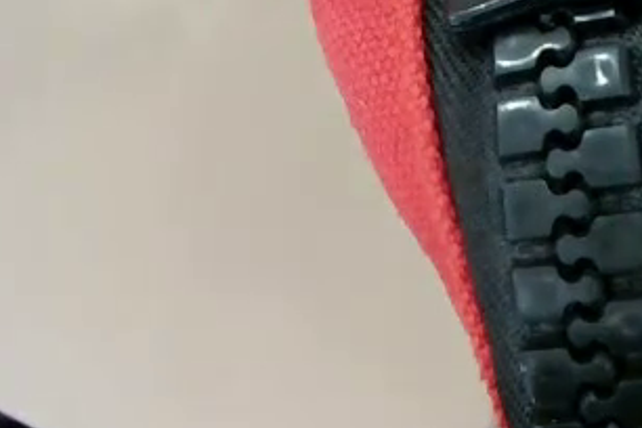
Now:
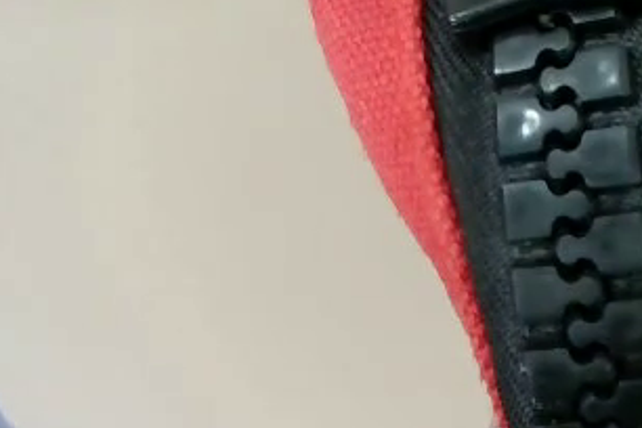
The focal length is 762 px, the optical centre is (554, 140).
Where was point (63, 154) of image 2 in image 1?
[59, 154]
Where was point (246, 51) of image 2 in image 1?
[239, 111]
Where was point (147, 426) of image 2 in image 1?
[87, 413]
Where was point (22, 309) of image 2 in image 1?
out of view
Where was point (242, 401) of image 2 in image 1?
[176, 416]
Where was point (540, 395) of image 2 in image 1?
on the gripper
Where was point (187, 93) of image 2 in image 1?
[179, 134]
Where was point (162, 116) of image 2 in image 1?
[153, 148]
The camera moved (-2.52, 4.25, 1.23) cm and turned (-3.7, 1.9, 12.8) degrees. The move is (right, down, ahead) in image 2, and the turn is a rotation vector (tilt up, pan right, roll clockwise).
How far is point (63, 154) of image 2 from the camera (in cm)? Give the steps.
Match in image 1: (59, 154)
Lens distortion: too large to triangulate
Depth ≈ 36.7 cm
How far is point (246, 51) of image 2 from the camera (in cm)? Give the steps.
Match in image 1: (239, 111)
Lens distortion: too large to triangulate
Depth ≈ 34.6 cm
